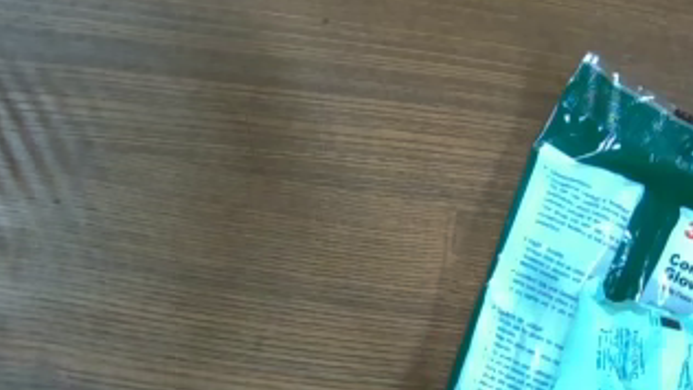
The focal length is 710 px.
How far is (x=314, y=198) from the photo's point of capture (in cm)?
32.0

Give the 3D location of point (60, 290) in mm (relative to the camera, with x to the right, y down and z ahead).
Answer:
(-120, 40, 307)

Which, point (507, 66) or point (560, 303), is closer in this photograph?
point (560, 303)

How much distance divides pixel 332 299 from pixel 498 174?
0.096 m

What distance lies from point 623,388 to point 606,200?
0.276 feet

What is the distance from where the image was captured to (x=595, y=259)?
31.3 cm

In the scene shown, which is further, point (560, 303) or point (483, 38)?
point (483, 38)

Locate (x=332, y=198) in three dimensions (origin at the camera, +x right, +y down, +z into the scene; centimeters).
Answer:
(-0.6, 0.2, 32.1)

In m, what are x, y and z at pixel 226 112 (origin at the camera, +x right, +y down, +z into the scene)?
(-0.053, -0.036, 0.320)

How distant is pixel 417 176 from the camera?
326 millimetres

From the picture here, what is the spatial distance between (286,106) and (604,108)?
5.73 inches

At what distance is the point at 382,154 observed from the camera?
325 millimetres

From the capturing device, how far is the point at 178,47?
32.1 centimetres

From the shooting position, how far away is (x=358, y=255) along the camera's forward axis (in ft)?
1.050

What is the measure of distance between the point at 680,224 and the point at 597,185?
44 mm

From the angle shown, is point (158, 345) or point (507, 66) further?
point (507, 66)

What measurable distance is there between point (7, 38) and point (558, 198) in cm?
25.0

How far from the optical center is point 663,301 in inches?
12.37

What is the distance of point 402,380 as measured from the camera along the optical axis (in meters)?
0.317

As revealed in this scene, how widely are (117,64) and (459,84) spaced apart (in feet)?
0.504

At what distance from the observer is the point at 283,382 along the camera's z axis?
0.312 metres
